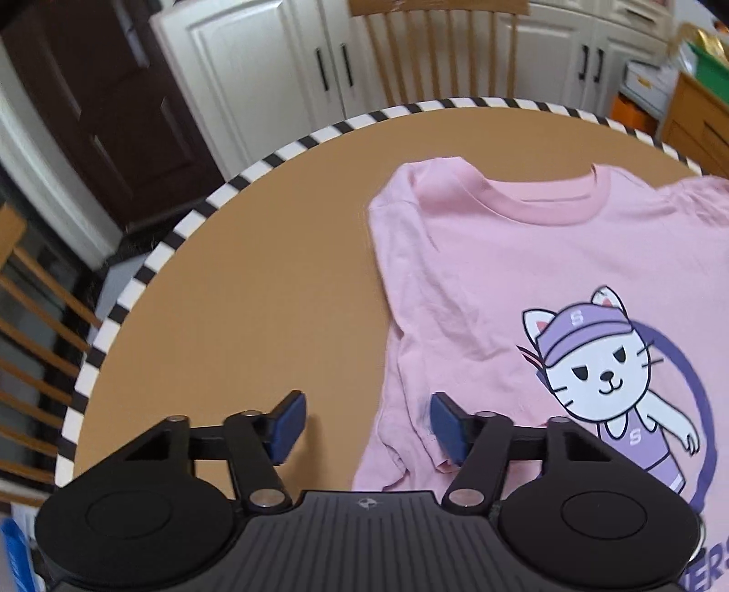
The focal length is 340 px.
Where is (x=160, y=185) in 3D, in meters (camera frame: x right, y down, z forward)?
(-1.172, -0.696, 1.522)

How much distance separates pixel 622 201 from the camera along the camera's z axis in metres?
0.261

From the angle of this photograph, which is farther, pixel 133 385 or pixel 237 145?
pixel 237 145

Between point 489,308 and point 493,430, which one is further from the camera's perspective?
point 489,308

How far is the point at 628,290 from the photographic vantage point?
0.713 feet

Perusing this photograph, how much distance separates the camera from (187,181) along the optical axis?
1.542 m

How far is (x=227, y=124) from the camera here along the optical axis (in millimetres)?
947

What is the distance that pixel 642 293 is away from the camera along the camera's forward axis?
21.3cm

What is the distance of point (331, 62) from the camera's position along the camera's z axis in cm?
81.7

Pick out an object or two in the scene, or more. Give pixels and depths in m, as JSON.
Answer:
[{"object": "wooden chair", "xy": [438, 50], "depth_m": 0.747}, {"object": "pink T-shirt", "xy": [501, 273], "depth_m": 0.240}, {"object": "round tan table", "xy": [255, 273], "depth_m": 0.280}]

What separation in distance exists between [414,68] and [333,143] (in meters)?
0.668

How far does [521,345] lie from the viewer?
210 mm

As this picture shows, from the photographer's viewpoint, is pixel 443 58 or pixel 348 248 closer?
pixel 348 248

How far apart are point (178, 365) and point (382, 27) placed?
0.935 meters

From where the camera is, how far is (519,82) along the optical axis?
0.873 metres

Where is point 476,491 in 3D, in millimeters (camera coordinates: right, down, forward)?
(21, 37, 62)

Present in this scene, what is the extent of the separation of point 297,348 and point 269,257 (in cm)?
9.6

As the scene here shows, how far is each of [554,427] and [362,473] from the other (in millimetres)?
128
